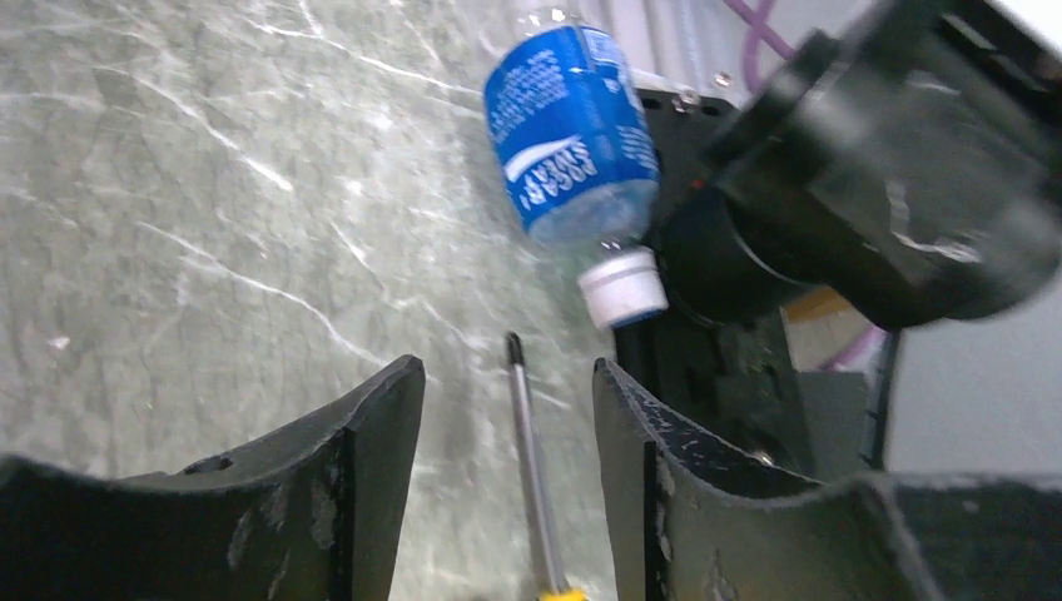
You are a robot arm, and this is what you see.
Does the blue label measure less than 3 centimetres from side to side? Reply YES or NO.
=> NO
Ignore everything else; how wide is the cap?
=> 3.0 centimetres
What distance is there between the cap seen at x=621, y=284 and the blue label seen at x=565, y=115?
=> 6.7 centimetres
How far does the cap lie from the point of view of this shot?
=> 20.6 centimetres
